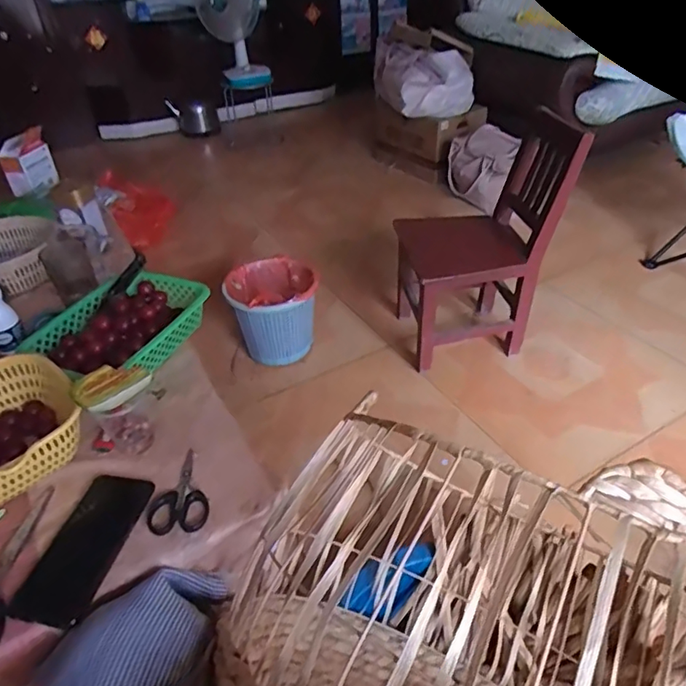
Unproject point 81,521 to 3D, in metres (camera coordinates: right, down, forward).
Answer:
(-0.290, 0.198, 0.579)

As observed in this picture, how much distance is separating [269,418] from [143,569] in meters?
0.733

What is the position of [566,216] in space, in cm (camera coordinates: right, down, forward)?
(77.4, -43.8, 181.1)

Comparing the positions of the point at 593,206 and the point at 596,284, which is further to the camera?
the point at 593,206

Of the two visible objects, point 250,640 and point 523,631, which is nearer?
point 250,640

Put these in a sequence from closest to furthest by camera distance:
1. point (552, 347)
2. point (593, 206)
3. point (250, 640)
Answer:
point (250, 640)
point (552, 347)
point (593, 206)

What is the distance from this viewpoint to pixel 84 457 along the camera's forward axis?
2.111 feet

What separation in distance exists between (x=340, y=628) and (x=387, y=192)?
1773 mm

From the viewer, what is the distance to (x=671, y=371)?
1309 mm

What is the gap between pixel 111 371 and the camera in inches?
23.70

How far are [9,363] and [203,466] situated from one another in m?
0.298

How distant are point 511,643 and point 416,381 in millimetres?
671

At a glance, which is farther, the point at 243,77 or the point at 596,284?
the point at 243,77

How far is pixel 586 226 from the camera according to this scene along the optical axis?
1.809 m

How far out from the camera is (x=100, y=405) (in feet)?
1.880

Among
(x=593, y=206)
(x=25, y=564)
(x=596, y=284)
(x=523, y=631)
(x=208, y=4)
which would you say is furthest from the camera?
(x=208, y=4)

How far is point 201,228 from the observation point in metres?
1.913

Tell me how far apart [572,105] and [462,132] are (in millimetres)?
430

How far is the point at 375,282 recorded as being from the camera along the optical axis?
1766 mm

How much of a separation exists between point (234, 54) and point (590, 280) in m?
2.040

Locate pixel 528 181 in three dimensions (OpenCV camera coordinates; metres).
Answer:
(0.445, -0.387, 1.254)

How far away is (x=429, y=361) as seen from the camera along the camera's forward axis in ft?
4.386

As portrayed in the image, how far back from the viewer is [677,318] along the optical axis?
1482 mm
